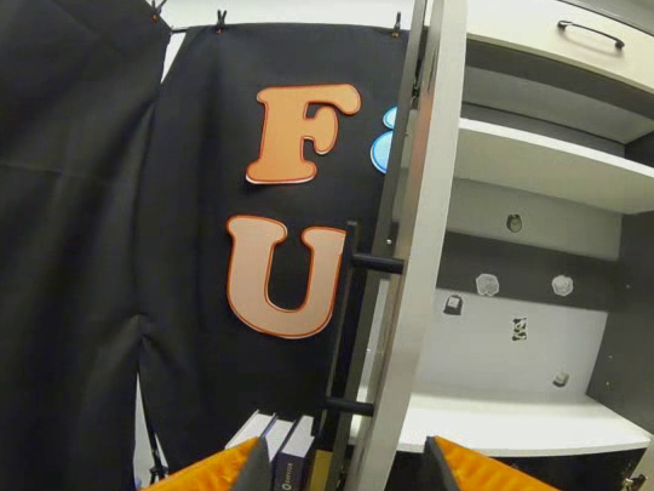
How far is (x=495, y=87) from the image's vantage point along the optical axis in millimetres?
525

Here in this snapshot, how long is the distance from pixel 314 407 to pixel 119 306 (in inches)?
22.18

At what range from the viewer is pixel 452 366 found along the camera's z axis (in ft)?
2.140

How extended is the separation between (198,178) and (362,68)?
0.501m

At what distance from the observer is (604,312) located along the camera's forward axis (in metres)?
0.614

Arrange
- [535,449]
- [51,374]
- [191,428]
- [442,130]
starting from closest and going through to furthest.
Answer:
[442,130], [535,449], [51,374], [191,428]

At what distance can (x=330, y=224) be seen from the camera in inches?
33.47

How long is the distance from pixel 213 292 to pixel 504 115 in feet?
2.487

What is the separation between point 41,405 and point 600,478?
1.196 meters

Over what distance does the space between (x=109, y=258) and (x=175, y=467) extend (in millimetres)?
705

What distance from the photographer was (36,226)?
2.267 ft

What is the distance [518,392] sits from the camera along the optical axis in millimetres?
640

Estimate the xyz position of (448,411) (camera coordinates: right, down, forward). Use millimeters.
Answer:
(190, 300, 541)

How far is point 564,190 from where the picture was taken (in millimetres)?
552

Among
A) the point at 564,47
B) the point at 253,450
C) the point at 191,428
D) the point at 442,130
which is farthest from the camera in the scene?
the point at 191,428

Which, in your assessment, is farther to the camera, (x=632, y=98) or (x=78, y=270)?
(x=78, y=270)

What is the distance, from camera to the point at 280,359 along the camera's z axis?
0.859 metres

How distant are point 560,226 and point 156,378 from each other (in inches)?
40.02

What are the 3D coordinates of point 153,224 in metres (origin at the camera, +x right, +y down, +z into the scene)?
(-0.432, -0.059, 0.893)

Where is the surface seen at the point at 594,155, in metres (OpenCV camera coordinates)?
(0.315, -0.124, 0.370)

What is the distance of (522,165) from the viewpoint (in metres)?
0.477

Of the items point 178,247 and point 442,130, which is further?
point 178,247

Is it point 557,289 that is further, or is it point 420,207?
point 557,289
